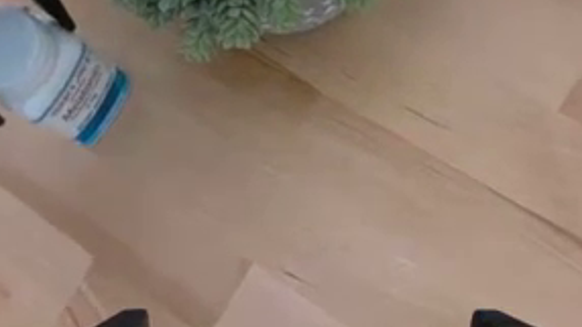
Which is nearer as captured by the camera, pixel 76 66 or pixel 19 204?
pixel 76 66

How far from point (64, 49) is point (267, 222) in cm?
13.0

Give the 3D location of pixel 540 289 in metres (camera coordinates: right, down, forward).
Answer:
(0.113, 0.058, 0.303)

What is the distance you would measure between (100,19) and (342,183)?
0.579ft

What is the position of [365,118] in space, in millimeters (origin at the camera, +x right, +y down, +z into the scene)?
(37, -22, 341)

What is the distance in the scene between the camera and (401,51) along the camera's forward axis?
13.57 inches

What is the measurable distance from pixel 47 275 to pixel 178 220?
8.4 cm

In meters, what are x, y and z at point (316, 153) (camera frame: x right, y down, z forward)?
(0.013, -0.005, 0.343)

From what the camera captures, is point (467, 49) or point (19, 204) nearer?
point (467, 49)

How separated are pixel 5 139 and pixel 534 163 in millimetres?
294

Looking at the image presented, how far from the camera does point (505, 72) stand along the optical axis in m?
0.330

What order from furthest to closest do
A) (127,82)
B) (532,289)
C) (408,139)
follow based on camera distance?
1. (127,82)
2. (408,139)
3. (532,289)

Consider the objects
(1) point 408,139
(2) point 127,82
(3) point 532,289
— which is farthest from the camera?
(2) point 127,82

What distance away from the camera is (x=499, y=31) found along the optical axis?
335mm

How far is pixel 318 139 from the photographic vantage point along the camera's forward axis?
34.4cm

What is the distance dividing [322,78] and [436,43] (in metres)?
0.059

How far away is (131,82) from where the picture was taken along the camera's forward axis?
0.378m

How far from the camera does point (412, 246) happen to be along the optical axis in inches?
12.64

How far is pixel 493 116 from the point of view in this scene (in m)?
0.326

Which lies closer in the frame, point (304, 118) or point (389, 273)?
point (389, 273)

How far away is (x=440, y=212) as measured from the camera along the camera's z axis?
1.054ft

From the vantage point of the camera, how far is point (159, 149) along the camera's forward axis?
364 mm
